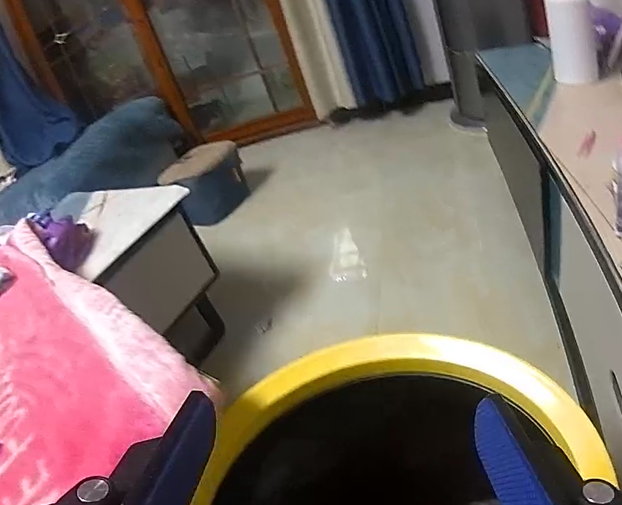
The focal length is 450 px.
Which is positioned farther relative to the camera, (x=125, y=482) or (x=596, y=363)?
(x=596, y=363)

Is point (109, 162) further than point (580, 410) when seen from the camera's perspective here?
Yes

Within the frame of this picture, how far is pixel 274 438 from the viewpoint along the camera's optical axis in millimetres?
310

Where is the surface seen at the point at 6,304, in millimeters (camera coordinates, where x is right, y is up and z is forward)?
(-418, -61, 508)

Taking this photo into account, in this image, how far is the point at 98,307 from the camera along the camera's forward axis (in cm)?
39.1

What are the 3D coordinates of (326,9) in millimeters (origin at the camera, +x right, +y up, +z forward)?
(50, 1061, 1745)

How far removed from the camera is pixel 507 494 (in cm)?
8.1

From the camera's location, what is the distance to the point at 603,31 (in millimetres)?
753

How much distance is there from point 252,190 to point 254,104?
2.729ft

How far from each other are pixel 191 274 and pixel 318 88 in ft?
4.360

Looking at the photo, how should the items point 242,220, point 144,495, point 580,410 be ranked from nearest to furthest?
point 144,495, point 580,410, point 242,220

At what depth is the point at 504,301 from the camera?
972 mm

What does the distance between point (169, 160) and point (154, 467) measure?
2436 millimetres

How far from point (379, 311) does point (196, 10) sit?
6.684 ft

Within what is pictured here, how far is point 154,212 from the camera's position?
0.948m

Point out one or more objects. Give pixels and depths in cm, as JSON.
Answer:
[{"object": "low table", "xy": [152, 238], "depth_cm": 93.7}, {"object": "blue sofa", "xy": [94, 136], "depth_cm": 190.9}, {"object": "white roll", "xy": [572, 27], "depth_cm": 69.6}, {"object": "pink blanket", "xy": [58, 349], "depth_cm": 36.3}]

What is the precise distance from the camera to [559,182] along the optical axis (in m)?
0.555

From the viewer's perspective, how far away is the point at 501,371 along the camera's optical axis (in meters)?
0.254
